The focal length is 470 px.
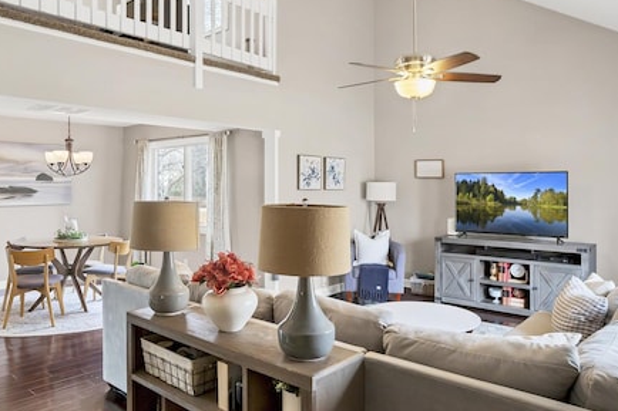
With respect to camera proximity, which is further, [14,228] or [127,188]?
[127,188]

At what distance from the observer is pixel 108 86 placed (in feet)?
12.8

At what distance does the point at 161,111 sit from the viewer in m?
4.29

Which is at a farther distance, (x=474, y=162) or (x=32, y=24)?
(x=474, y=162)

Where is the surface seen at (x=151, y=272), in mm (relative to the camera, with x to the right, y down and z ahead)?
(-1139, 481, 3298)

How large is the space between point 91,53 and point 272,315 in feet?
8.99

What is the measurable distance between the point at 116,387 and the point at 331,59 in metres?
4.76

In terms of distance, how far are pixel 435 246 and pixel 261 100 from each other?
10.1 ft

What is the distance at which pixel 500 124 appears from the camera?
20.2 feet

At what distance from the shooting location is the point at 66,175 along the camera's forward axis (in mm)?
7301

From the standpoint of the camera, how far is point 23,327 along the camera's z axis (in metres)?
4.70

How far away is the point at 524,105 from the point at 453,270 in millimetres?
2196

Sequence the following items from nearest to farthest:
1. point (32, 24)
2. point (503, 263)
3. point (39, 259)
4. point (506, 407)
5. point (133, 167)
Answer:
point (506, 407)
point (32, 24)
point (39, 259)
point (503, 263)
point (133, 167)

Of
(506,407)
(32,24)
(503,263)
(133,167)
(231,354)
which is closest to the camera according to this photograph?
(506,407)

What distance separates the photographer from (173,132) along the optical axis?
7.13 meters

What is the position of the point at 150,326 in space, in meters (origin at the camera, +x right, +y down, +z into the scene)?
(-0.85, 0.64, 2.44)

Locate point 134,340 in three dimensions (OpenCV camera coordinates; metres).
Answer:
(-0.98, 0.75, 2.56)

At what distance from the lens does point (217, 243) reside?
6.13 meters

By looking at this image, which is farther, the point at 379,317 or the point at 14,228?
the point at 14,228

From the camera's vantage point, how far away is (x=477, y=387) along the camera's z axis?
5.78ft

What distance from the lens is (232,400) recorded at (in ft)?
7.01

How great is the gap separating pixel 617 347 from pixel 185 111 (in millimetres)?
3787

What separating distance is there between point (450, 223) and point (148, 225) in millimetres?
4723
